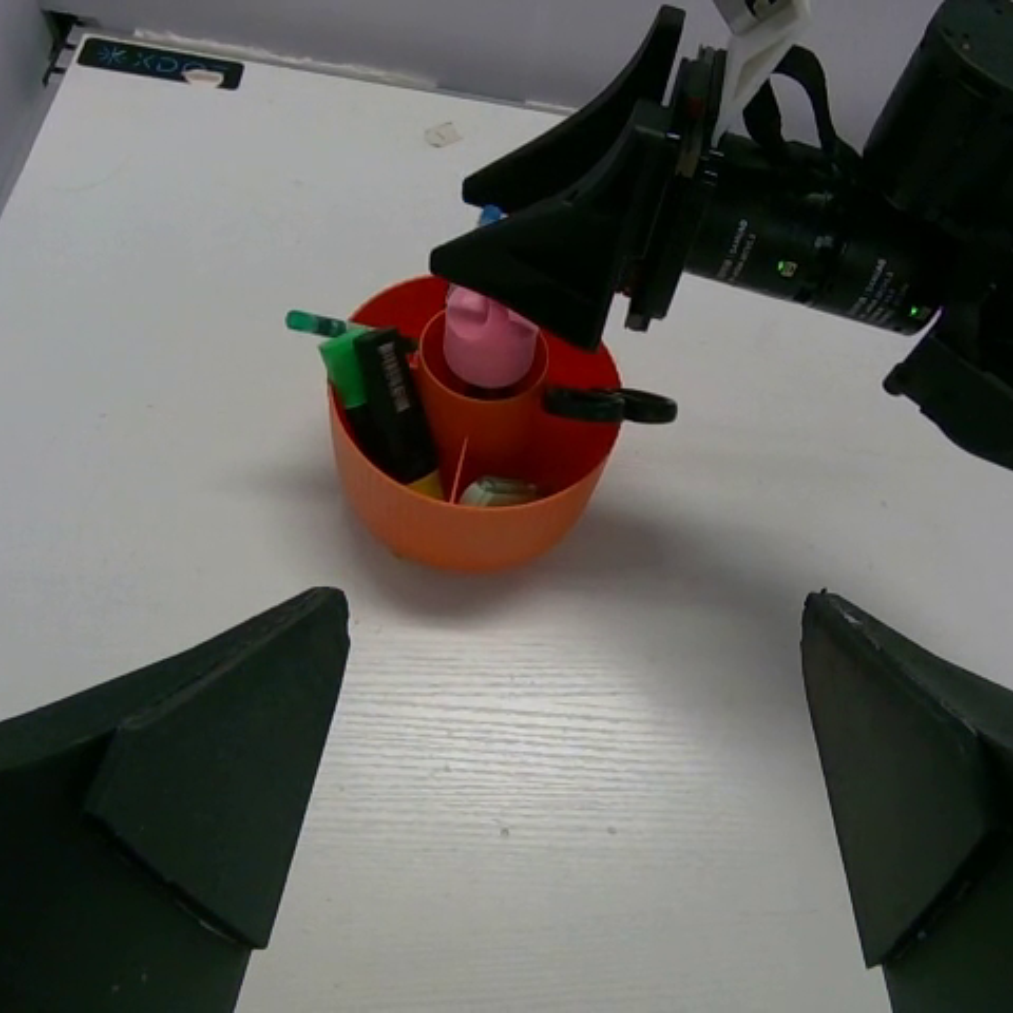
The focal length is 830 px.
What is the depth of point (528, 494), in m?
0.42
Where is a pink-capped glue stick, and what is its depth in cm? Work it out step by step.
Pixel: (486, 338)
Edges: (445, 324), (528, 366)
Apparent span = sqrt((528 - 445)**2 + (366 - 324)**2) = 93 px
True span ~ 4.2 cm
Distance = focal length * true span / apparent span = 830 * 4.2 / 93 = 37.5 cm
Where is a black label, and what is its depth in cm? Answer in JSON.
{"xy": [106, 53], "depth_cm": 61.1}
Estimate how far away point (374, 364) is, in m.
0.39
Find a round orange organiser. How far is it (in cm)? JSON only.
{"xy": [505, 437], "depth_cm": 40.8}
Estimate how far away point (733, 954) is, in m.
0.40
